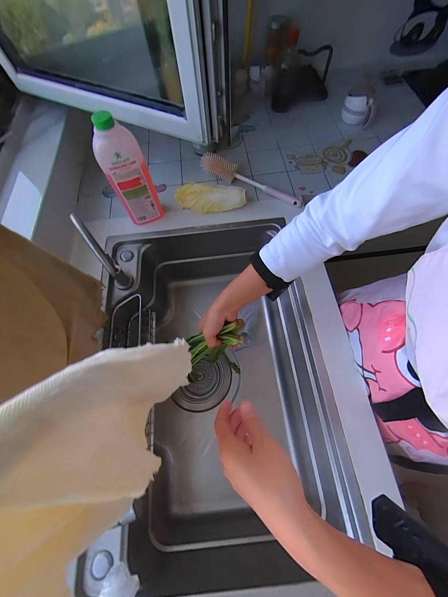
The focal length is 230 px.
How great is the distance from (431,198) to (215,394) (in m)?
0.606

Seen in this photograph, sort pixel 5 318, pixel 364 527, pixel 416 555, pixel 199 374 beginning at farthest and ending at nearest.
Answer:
pixel 199 374, pixel 364 527, pixel 5 318, pixel 416 555

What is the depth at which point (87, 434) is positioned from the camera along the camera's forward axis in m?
0.142

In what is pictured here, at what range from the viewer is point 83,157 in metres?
0.667

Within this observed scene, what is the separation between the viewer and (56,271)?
1.311 feet

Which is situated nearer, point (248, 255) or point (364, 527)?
point (364, 527)

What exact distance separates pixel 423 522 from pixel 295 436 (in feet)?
2.571

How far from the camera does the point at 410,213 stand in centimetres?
24.1

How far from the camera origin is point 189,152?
695 millimetres

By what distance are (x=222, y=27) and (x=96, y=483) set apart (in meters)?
0.587

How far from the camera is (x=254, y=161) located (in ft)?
2.245

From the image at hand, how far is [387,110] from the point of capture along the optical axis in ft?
2.283

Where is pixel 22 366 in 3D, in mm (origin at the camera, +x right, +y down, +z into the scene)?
(-271, 92, 313)

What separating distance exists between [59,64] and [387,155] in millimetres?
1024

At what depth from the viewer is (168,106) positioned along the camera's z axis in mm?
478

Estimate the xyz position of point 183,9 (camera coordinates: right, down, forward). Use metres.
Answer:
(-0.057, -0.405, 0.325)

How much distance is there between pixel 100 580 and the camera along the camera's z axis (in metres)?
0.349

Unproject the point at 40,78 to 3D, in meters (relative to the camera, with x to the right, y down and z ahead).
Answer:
(-0.432, -0.517, 0.546)

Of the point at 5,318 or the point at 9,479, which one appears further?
the point at 5,318

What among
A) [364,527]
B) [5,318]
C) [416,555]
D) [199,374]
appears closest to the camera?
[416,555]

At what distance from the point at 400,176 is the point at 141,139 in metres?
0.748

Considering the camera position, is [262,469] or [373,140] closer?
[262,469]

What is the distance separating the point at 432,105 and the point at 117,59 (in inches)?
35.57
